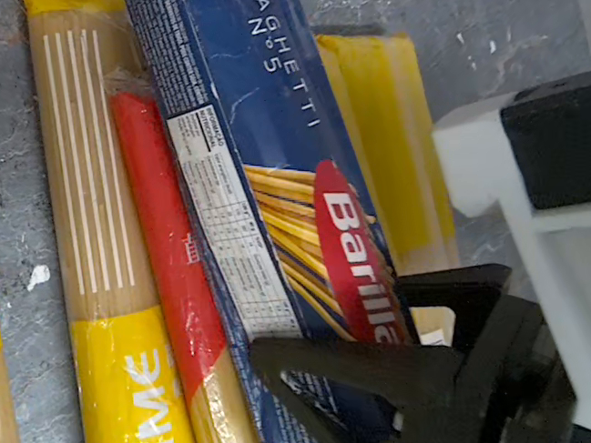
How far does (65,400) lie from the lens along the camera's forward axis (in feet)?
0.866

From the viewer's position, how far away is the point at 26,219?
0.254 metres

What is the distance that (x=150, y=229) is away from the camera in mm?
265

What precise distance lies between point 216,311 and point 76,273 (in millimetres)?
62

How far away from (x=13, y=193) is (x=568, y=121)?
0.196m

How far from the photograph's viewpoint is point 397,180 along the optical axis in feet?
1.372

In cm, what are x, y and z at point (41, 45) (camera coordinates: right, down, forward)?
(-10.9, -7.3, 24.9)

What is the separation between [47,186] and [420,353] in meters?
0.157

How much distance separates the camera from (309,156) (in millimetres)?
257

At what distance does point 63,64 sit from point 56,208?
0.198 ft

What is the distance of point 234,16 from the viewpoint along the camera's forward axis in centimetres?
24.3

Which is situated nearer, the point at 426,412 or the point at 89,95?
the point at 426,412

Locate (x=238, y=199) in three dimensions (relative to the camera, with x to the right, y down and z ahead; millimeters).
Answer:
(-23, -8, 245)

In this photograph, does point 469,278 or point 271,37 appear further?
point 469,278

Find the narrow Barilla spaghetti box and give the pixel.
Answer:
[248, 118]

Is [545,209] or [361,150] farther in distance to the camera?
[361,150]

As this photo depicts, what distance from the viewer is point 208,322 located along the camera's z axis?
273mm

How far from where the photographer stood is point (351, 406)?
26.0 centimetres
